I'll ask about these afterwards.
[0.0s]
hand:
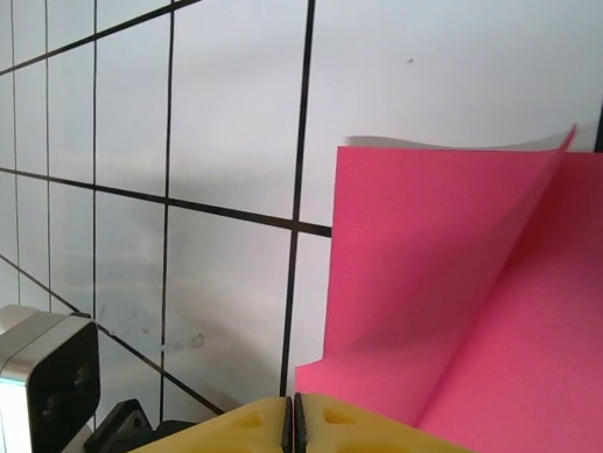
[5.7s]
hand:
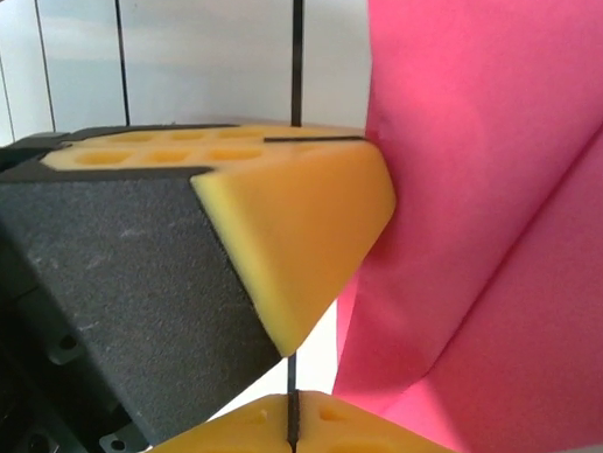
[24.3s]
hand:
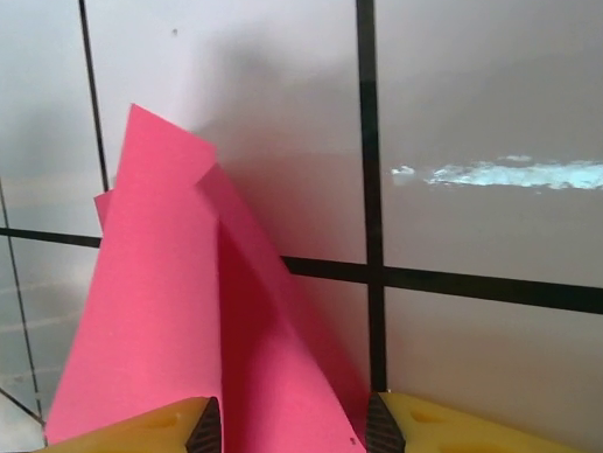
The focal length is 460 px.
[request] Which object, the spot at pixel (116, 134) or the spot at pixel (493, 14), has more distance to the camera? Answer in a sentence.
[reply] Between the spot at pixel (116, 134) and the spot at pixel (493, 14), the one lying at greater depth is the spot at pixel (116, 134).
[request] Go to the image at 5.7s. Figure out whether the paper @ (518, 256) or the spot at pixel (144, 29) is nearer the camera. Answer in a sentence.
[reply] Of the paper @ (518, 256) and the spot at pixel (144, 29), the one nearer the lens is the paper @ (518, 256).
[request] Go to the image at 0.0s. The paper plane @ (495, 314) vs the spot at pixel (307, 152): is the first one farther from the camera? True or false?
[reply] False.
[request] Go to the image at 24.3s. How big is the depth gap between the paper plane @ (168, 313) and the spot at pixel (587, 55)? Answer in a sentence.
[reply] The front-to-back separation from the spot at pixel (587, 55) back to the paper plane @ (168, 313) is 6.9 cm.
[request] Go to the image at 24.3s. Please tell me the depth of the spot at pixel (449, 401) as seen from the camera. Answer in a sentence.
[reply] The spot at pixel (449, 401) has a depth from the camera of 8.5 cm.
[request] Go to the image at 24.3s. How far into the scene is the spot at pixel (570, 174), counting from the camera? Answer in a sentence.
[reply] The z-distance from the camera to the spot at pixel (570, 174) is 6.8 cm.
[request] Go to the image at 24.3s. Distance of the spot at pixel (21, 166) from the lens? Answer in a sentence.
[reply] The spot at pixel (21, 166) is at a depth of 19.2 cm.
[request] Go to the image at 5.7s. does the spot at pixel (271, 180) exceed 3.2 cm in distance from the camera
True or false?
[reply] True.
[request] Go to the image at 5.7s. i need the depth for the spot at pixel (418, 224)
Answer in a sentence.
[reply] The scene depth at the spot at pixel (418, 224) is 9.2 cm.
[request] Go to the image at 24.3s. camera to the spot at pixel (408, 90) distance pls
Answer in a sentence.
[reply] The estimated depth of the spot at pixel (408, 90) from the camera is 8.1 cm.
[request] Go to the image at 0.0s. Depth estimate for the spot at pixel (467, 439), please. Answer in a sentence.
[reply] The camera is separated from the spot at pixel (467, 439) by 13.6 cm.
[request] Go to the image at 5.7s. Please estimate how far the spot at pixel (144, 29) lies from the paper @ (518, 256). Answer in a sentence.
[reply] The segment joining the spot at pixel (144, 29) and the paper @ (518, 256) has a length of 14.5 cm.
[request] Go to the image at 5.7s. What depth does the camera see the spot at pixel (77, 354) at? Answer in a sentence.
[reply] Looking through the camera, the spot at pixel (77, 354) is about 8.5 cm away.
